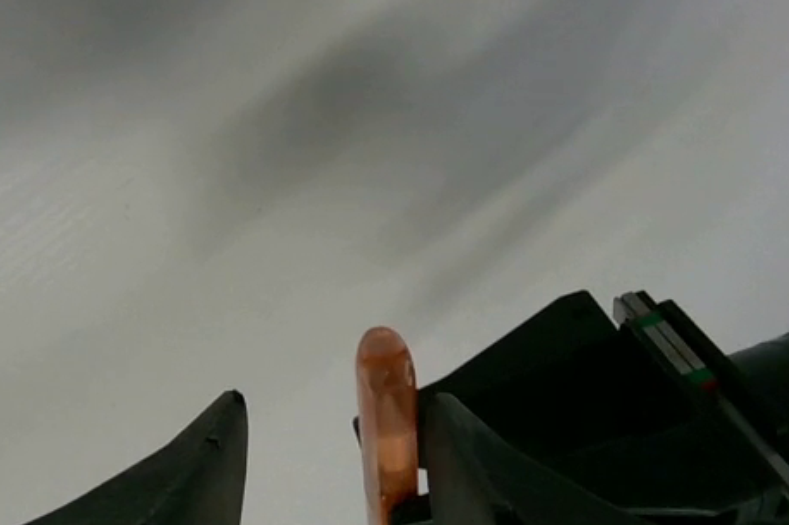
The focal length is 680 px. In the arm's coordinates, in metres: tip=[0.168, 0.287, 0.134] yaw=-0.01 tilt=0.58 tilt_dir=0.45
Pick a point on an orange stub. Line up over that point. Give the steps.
Orange stub: at (383, 360)
Where the gripper would land: (132, 164)
Gap right in the image ≈ 0.011 m
Gap up in the image ≈ 0.009 m (as if seen from straight overhead; perspective puts the point's pixel below the landing spot)
Image right, in the arm's axes = (cos(yaw), sin(yaw)) = (cos(-0.01), sin(-0.01)) = (1.000, -0.010)
Image up, in the arm's axes = (-sin(yaw), cos(yaw)) = (0.010, 1.000)
Move = gap right × image right + gap up × image up = 0.011 × (1.000, -0.010) + 0.009 × (0.010, 1.000) = (0.011, 0.009) m
New position = tip + move = (0.168, 0.287) + (0.011, 0.009) = (0.179, 0.296) m
Length of the move = √(0.011² + 0.009²) = 0.014 m
Lined up before moving (within 0.02 m)? 0.014 < 0.02, so yes
